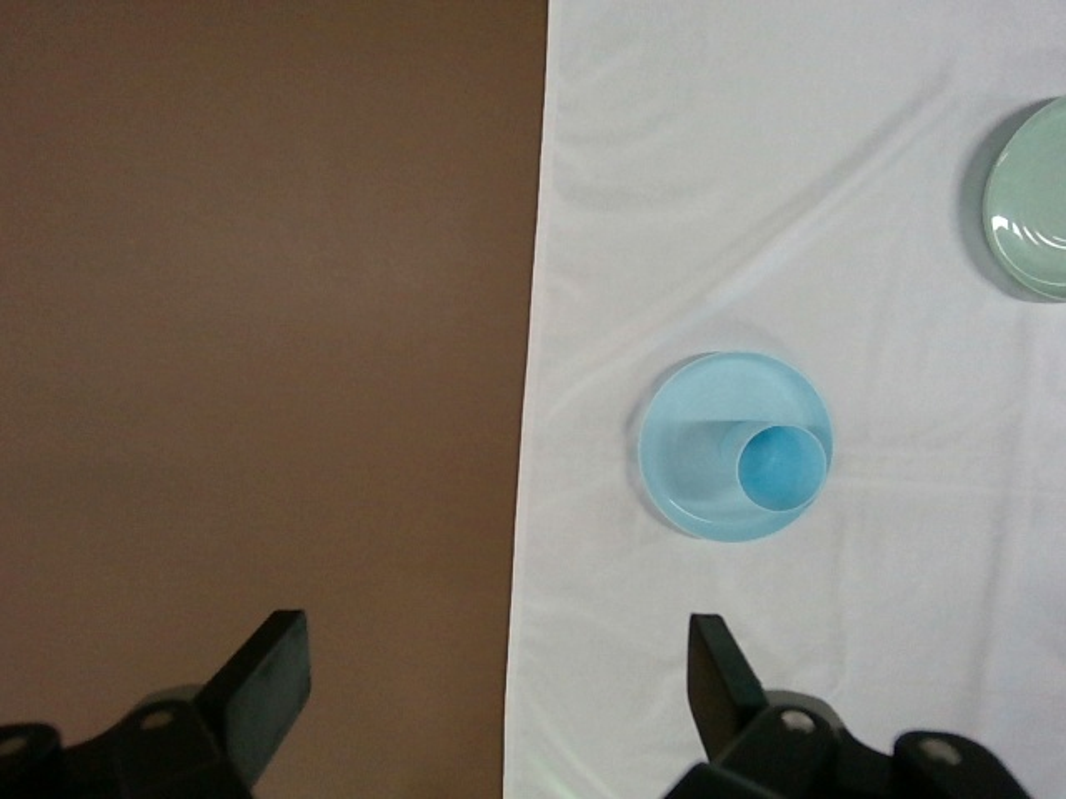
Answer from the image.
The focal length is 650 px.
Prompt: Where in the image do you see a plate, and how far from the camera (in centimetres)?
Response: (692, 446), 62.7 cm

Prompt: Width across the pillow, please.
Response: I don't see any pillow in this image.

